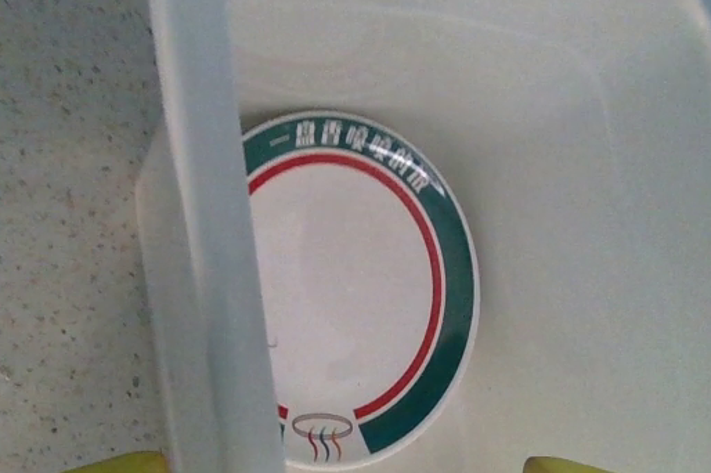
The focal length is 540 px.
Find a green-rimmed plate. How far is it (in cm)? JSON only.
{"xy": [357, 288], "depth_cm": 28.3}
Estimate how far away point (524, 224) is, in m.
0.299
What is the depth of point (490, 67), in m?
0.247
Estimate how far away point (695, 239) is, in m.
0.228
